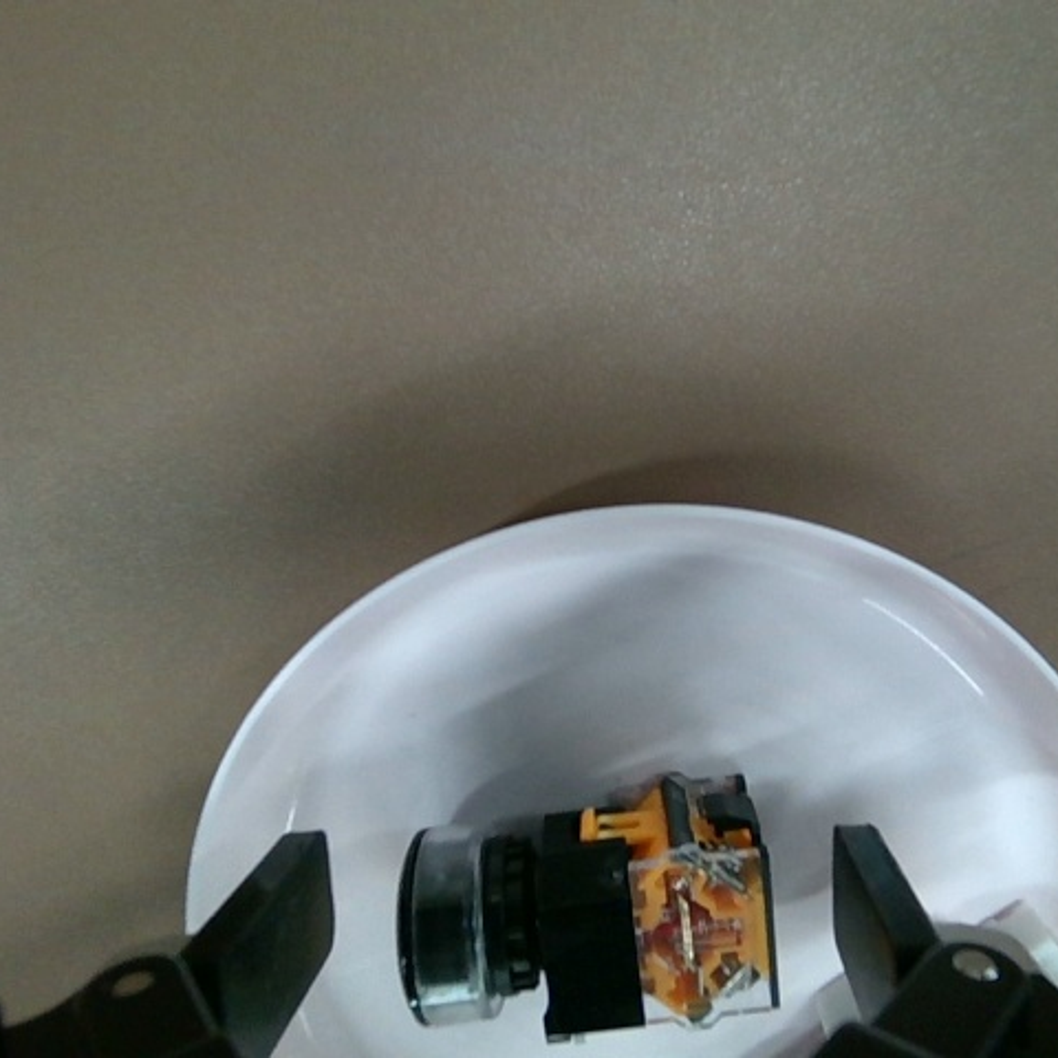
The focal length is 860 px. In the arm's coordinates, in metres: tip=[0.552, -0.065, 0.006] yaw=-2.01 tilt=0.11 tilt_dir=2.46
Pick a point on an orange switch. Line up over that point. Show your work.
Orange switch: pixel (589, 933)
Where the gripper would land: (581, 842)
Offset right in the image: about 0.003 m
Offset up in the image: about -0.009 m
Image right, in the arm's axes = (cos(yaw), sin(yaw)) = (cos(-2.01), sin(-2.01)) = (-0.425, -0.905)
Image up, in the arm's axes = (-sin(yaw), cos(yaw)) = (0.905, -0.425)
Move = offset right * image right + offset up * image up = 0.003 * (-0.425, -0.905) + (-0.009) * (0.905, -0.425) = (-0.009, 0.001) m
Target = tip + move = (0.552, -0.065) + (-0.009, 0.001) = (0.543, -0.064) m
Length of the move = sqrt((-0.009)^2 + 0.001^2) = 0.009 m
Lined up to begin with (within 0.02 m)? 0.009 < 0.02, so yes
